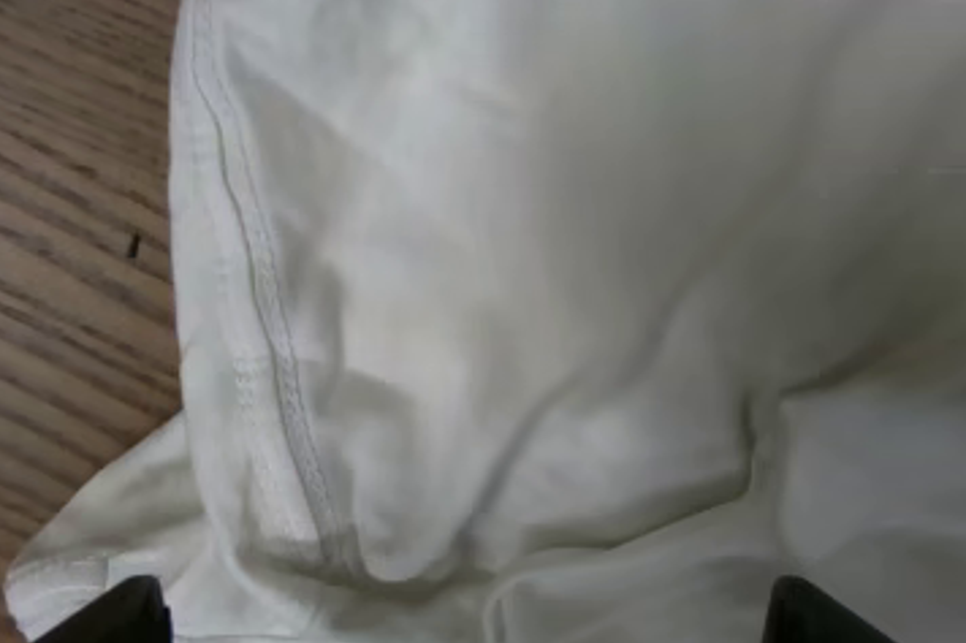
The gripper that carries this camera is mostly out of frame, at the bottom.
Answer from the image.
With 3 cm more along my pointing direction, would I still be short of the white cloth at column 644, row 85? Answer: Yes.
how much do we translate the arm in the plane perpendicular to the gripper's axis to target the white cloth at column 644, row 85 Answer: 2.8 cm to the right, 4.2 cm up.
